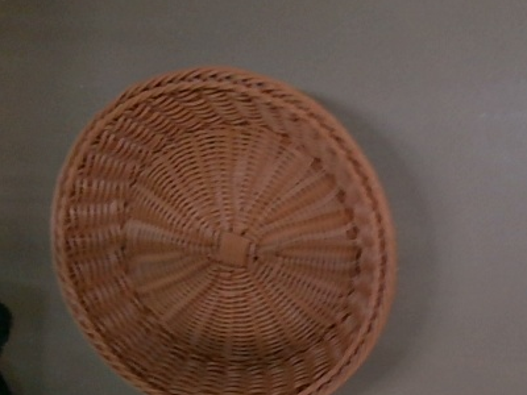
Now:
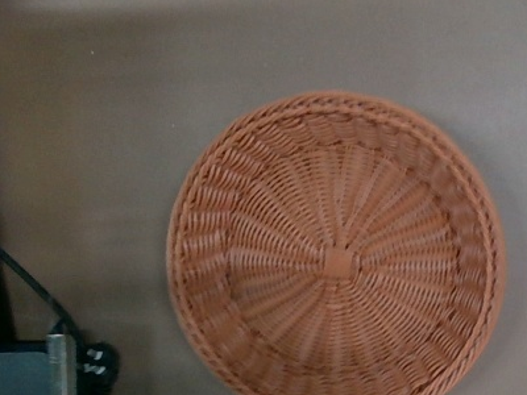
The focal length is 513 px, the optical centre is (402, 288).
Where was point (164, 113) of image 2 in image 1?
[73, 72]
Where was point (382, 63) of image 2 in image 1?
[300, 46]
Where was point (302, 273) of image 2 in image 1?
[196, 254]
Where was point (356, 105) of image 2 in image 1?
[255, 85]
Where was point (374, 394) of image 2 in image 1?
[258, 388]
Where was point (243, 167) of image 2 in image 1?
[141, 138]
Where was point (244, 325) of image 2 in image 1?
[136, 301]
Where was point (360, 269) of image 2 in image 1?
[255, 257]
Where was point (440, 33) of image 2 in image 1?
[363, 20]
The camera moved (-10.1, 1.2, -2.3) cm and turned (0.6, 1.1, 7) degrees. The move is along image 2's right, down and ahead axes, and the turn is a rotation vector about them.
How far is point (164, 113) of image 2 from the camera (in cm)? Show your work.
In image 1: (73, 72)
Lens distortion: small
With the camera's turn undone = (73, 72) rotated by (-0.6, -1.1, -7) degrees = (36, 118)
Disparity in x = 36 − 164 = -128 px
Pixels from centre = 36 − 402 = -366 px
Depth = (focal length × move right − pixels from centre × move ahead) ÷ disparity = (513 × (-10.1) − (-366) × (-2.3)) ÷ (-128) = (-5181.3 − 841.8) ÷ (-128) = -6023.1 ÷ (-128) = 47.1 cm
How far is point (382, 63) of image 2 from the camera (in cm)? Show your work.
In image 1: (300, 46)
Lens distortion: small
With the camera's turn undone = (300, 46) rotated by (-0.6, -1.1, -7) degrees = (262, 66)
Disparity in x = 262 − 382 = -120 px
Pixels from centre = 262 − 402 = -140 px
Depth = (focal length × move right − pixels from centre × move ahead) ÷ disparity = (513 × (-10.1) − (-140) × (-2.3)) ÷ (-120) = (-5181.3 − 322) ÷ (-120) = -5503.3 ÷ (-120) = 45.9 cm
